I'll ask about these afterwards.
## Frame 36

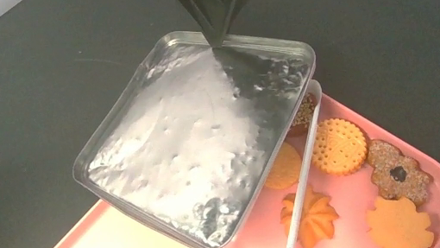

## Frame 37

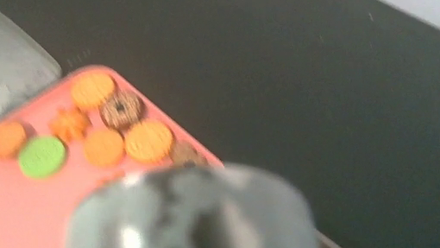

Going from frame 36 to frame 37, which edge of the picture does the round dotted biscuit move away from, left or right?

right

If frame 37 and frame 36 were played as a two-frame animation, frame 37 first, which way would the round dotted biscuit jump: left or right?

right

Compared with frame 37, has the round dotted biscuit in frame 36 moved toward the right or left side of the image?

right

